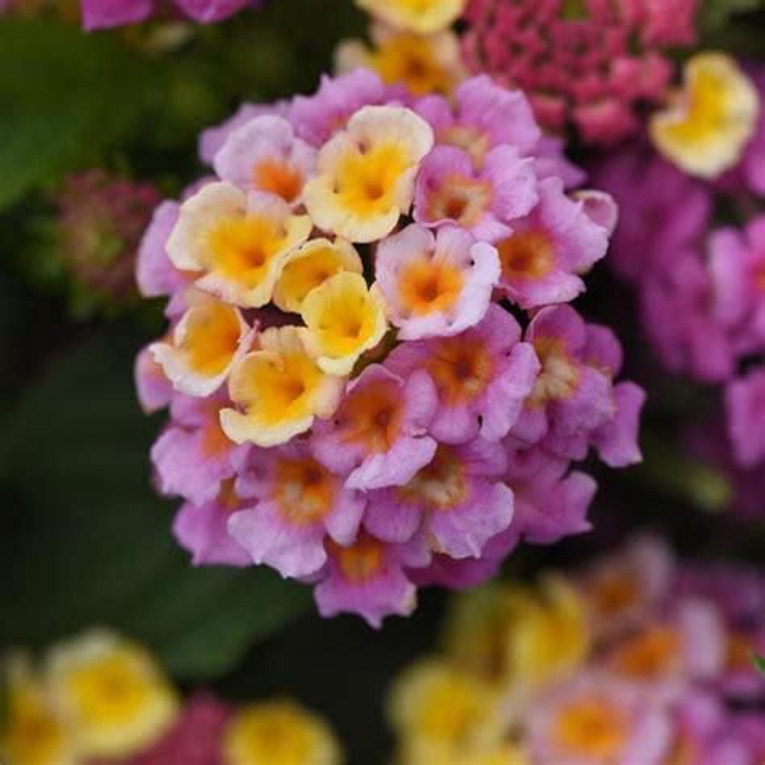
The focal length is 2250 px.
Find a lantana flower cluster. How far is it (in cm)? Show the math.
Location: (380, 341)
Edges: (365, 617), (394, 99)
Size in pixels = sqrt((394 - 365)**2 + (617 - 99)**2) = 519 px
Real size ~ 3.4 cm
Distance = focal length * real size / size in pixels = 2250 * 3.4 / 519 = 14.7 cm
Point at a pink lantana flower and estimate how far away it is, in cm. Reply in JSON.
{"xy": [473, 376], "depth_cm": 14.3}
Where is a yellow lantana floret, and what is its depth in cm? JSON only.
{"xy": [236, 242], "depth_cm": 15.0}
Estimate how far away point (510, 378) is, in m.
0.14
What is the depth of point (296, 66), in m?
0.18
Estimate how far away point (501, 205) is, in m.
0.15
